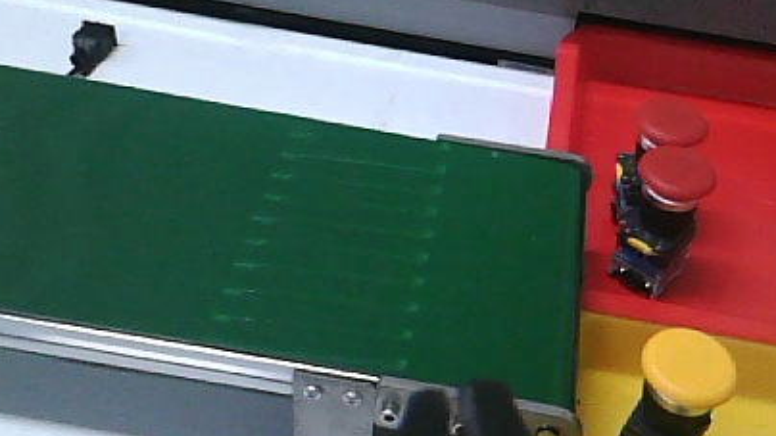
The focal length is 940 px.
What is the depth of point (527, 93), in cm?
63.6
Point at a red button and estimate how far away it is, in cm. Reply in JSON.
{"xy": [667, 120], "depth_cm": 49.4}
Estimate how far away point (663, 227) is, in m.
0.475
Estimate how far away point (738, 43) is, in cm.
62.1
